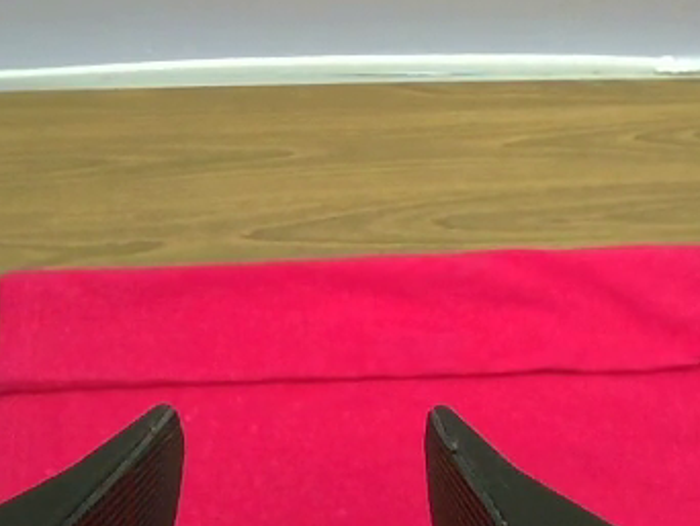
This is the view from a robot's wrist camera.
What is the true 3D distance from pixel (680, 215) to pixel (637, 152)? 6.2 centimeters.
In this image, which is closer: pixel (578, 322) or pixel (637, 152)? Pixel (578, 322).
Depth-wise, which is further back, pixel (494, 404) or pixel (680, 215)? Pixel (680, 215).
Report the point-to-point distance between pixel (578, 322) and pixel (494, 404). 7.9 centimeters.
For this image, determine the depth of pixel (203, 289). 46.8 centimeters.
